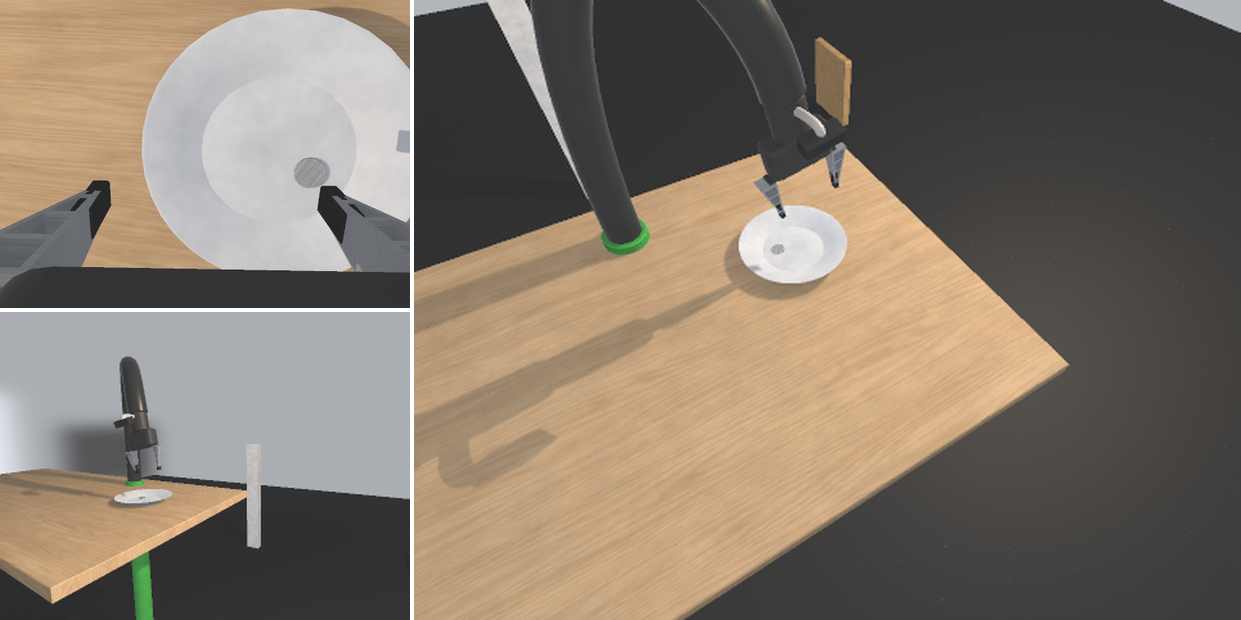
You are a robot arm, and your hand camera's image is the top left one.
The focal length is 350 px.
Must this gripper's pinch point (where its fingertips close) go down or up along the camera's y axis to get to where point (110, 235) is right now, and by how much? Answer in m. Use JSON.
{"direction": "down", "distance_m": 0.056}

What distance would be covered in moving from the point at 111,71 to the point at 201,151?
0.099 meters

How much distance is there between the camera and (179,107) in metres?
0.273

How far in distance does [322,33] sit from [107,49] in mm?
167

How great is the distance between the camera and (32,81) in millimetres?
301

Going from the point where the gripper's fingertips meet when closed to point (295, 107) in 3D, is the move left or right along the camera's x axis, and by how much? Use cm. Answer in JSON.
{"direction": "right", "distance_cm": 6.5}

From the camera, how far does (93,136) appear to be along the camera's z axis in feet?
1.006

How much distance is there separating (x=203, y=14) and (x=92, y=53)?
0.317 feet

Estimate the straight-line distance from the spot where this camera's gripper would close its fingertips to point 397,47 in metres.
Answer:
0.180

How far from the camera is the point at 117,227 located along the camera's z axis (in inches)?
12.92

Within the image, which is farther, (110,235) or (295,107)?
(110,235)

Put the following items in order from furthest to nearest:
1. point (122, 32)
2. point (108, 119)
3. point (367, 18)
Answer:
point (108, 119), point (122, 32), point (367, 18)

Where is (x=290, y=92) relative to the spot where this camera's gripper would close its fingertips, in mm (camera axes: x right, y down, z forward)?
(60, -69, 88)

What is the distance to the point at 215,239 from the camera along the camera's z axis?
298 mm

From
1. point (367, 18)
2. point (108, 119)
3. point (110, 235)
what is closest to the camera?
point (367, 18)

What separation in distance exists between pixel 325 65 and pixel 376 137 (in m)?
0.067

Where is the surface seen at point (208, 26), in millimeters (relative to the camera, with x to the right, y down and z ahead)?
(3, -97, 266)

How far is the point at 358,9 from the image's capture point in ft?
0.811

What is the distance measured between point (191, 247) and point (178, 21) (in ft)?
0.605

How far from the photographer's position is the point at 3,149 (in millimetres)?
325

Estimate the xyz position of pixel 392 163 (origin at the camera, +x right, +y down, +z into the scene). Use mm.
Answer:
(140, 7, 259)

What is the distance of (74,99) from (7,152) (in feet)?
0.290

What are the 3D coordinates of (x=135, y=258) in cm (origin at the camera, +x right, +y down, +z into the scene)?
(-6.7, 10.1, 33.5)

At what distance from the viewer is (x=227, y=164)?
0.290 meters

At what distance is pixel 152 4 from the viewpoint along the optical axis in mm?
268
